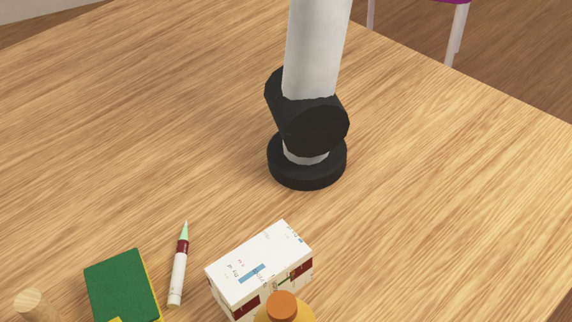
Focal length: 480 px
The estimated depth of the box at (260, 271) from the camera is 584 millimeters.
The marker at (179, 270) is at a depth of 656 millimeters.
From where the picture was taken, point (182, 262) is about 666 millimeters away.
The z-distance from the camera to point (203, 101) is 923 millimeters.
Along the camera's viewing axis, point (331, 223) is 714 millimeters out.
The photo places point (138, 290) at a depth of 614 millimeters.
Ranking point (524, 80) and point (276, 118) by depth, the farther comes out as point (524, 80).
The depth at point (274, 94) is 698 millimeters.
